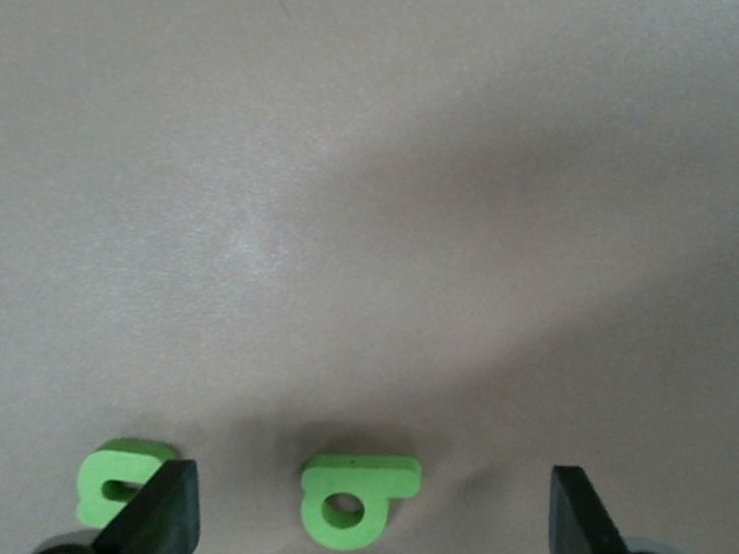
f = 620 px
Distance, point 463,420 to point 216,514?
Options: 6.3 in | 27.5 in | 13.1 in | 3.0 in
3.0 in

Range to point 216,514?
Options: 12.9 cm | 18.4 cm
18.4 cm

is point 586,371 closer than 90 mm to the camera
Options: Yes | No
No

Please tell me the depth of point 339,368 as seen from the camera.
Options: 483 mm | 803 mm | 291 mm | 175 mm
175 mm

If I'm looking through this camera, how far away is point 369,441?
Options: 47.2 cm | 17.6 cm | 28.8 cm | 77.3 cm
17.6 cm

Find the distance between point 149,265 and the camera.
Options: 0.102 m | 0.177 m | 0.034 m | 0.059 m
0.177 m

